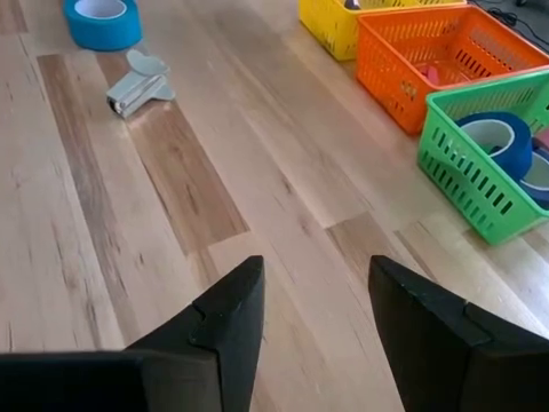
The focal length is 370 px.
If a robot asked for the item further right, in the camera's view, chose wrongly, which did it take, the silver staple remover or the blue roll?
the silver staple remover

In a pixel editor, which arrow, right or left, would you hold to drag a marker placed on the silver staple remover over to the blue roll?
right

